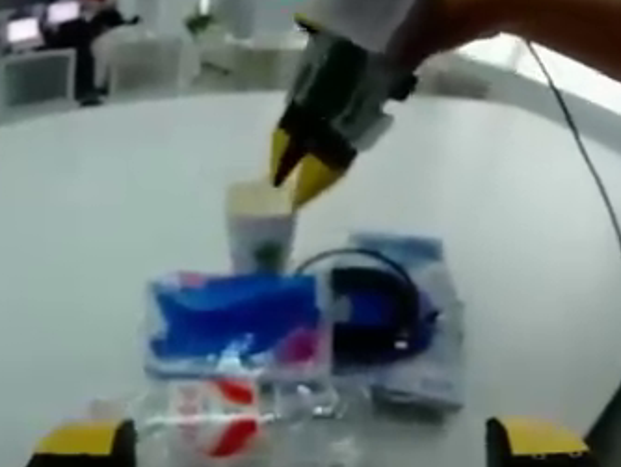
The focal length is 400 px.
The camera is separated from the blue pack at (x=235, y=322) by 26.7 centimeters.
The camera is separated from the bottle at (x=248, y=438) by 17.6 centimeters.
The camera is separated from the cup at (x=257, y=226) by 31.6 centimeters.
